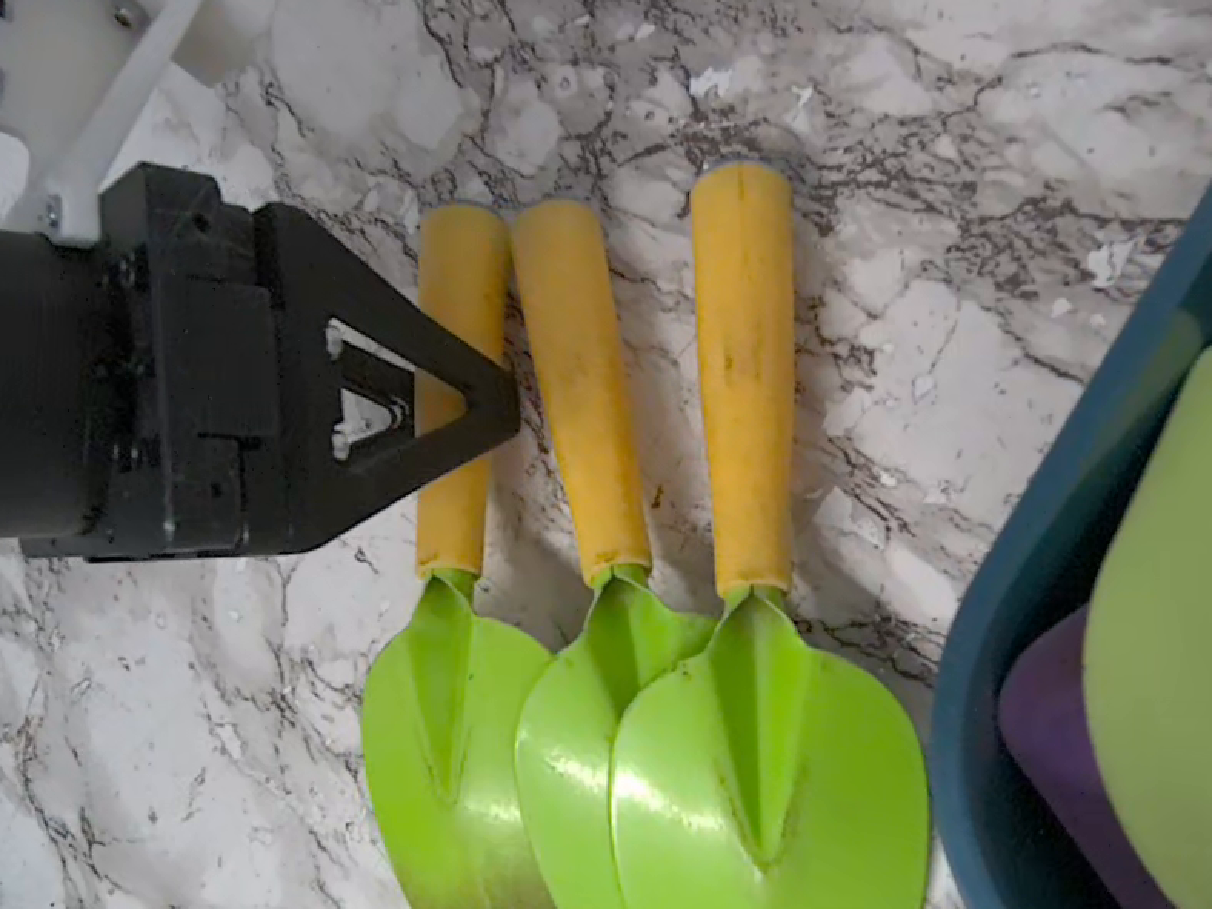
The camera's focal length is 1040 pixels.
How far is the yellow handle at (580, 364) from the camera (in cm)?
26.9
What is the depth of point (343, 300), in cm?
20.6
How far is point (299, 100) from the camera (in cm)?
35.9
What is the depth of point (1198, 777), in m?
0.152
